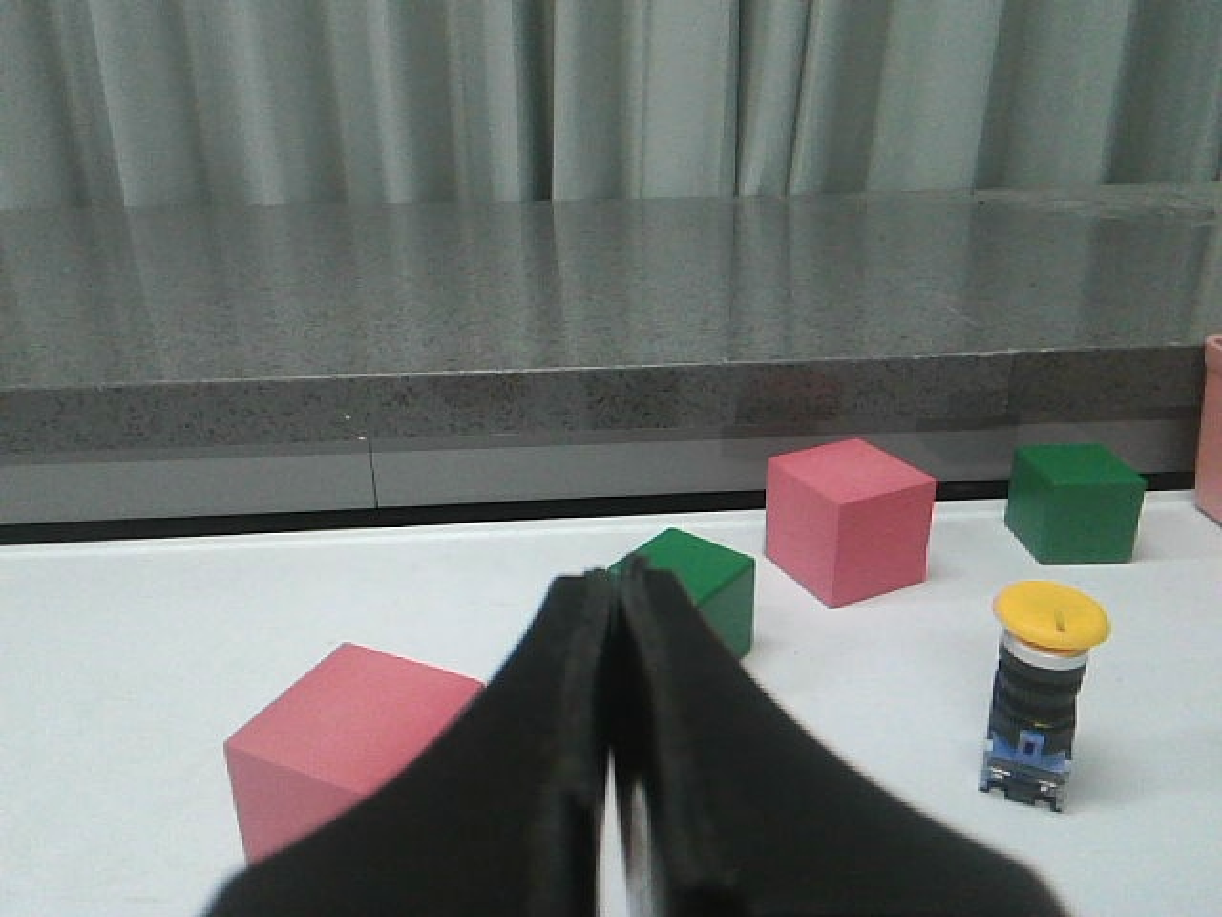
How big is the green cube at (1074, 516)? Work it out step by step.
Real size ~ 6.6 cm
Edges: (1074, 444), (1074, 562)
Apparent size = 562 - 444 = 118 px
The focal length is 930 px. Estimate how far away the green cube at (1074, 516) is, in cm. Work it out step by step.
Distance = focal length * real size / apparent size = 930 * 6.6 / 118 = 52.0 cm
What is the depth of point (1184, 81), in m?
1.158
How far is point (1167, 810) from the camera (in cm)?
34.9
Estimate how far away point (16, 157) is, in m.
1.066
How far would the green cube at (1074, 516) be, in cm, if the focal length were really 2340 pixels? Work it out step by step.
Distance = focal length * real size / apparent size = 2340 * 6.6 / 118 = 130.9 cm
